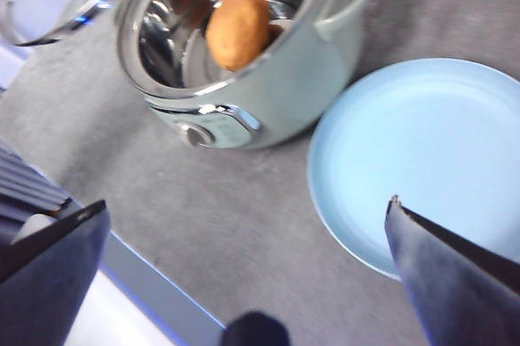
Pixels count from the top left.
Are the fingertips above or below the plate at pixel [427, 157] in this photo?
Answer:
below
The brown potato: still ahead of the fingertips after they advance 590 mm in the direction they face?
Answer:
no
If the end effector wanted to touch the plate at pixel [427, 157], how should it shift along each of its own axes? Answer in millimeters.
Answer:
160 to the right, then 75 down, then 209 forward
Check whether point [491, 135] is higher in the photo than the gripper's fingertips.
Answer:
yes
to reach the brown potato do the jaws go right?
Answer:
no
